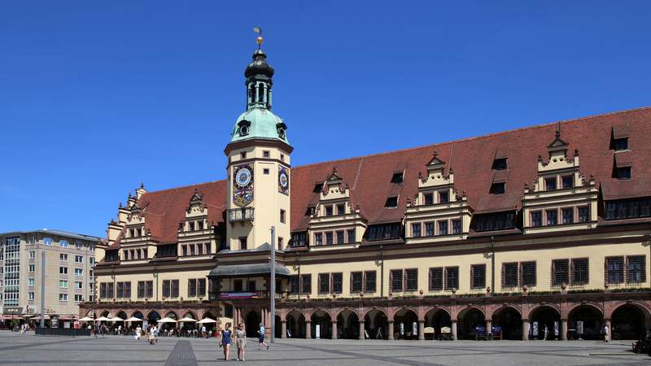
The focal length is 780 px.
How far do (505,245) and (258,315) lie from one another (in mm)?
27384

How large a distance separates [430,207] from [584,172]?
13367 millimetres

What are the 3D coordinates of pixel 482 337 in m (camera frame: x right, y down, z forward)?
(12.98, 12.78, 64.44)

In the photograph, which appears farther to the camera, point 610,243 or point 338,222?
point 338,222

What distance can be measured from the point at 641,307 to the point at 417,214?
821 inches

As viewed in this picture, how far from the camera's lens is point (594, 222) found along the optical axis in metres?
60.9

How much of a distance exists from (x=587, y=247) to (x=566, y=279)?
301cm

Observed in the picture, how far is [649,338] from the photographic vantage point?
39.4 metres

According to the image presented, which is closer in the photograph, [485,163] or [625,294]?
[625,294]

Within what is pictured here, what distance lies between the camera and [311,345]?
5603 cm

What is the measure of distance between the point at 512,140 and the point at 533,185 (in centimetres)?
933

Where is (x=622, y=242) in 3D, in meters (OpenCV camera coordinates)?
(22.50, 4.54, 59.31)

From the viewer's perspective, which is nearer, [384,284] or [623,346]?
[623,346]

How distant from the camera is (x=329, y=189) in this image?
7712 cm

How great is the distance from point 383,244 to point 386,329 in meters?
7.99

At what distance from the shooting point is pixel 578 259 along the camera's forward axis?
61.3 m

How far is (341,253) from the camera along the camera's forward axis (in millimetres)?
74875

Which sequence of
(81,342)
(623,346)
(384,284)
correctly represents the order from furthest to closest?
(384,284), (81,342), (623,346)

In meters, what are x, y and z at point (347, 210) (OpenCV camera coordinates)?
(2.15, 2.62, 75.25)

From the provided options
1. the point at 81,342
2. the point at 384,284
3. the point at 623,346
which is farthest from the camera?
the point at 384,284

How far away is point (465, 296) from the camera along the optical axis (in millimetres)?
65688

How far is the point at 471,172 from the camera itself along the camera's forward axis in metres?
72.6

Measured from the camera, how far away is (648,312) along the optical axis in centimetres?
5662
